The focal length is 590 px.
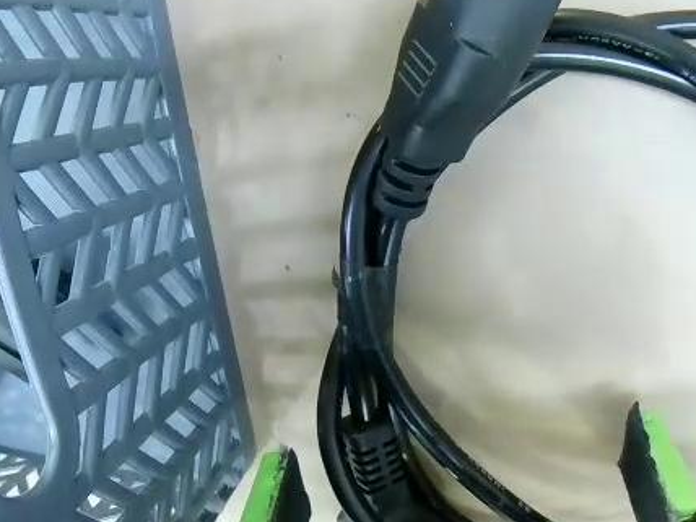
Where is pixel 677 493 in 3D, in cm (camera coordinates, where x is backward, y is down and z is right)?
(-9.0, 4.1, 6.0)

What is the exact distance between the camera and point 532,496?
0.154 m

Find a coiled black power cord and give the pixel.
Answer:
(436, 119)

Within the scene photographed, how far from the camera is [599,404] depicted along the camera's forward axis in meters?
0.141

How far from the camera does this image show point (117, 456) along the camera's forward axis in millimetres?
118

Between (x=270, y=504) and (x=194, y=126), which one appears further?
(x=194, y=126)

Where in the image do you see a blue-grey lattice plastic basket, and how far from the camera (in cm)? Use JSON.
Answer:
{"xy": [31, 280], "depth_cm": 9.8}

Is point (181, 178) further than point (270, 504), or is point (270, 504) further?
point (181, 178)

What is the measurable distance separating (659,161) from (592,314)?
0.132 ft

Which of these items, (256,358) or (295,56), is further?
(256,358)

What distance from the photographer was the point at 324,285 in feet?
0.510

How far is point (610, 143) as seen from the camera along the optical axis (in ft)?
0.406

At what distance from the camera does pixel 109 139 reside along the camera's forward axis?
0.399ft

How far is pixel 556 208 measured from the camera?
0.432ft

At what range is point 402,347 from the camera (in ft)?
0.503

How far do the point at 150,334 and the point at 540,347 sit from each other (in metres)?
0.096

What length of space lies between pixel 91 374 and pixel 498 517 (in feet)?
0.393

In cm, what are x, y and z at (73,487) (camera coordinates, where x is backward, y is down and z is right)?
(-10.3, 4.6, -5.5)
